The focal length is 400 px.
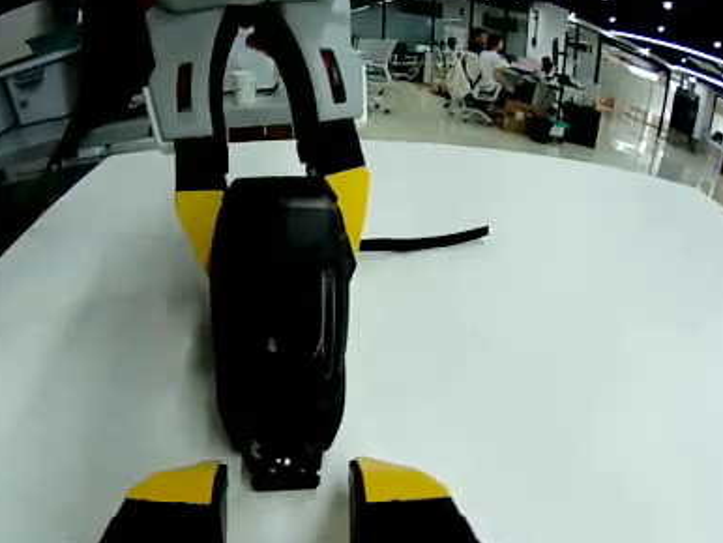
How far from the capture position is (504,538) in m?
0.114

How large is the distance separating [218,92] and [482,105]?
489.4 cm

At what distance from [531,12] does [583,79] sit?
54.63 inches

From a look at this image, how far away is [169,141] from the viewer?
142 millimetres

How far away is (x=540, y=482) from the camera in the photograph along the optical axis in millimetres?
134

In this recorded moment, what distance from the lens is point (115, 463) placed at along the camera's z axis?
11.8cm

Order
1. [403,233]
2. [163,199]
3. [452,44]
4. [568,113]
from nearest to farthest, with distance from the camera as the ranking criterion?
1. [403,233]
2. [163,199]
3. [568,113]
4. [452,44]

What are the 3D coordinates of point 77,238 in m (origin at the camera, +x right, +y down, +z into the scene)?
(-0.221, -0.027, 0.253)

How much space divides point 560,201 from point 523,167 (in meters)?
0.102

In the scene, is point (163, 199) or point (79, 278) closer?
point (79, 278)

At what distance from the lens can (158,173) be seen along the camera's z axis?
374 mm

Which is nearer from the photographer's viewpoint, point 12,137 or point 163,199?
point 163,199

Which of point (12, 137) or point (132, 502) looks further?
point (12, 137)

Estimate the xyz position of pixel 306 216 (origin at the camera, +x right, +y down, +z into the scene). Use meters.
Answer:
(-0.017, -0.017, 0.120)

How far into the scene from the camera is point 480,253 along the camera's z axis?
0.280 m

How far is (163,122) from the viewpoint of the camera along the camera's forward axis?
138 millimetres

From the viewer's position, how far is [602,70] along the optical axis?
4.474 meters

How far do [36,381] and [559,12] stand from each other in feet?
22.305

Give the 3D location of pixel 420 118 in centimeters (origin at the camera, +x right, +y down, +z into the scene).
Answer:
(69.5, -167.4, 414.1)

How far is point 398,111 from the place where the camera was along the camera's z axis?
439.3 centimetres

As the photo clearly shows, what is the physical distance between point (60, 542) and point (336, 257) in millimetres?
142

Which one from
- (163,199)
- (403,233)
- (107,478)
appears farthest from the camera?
(163,199)

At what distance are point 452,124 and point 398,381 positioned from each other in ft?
14.510
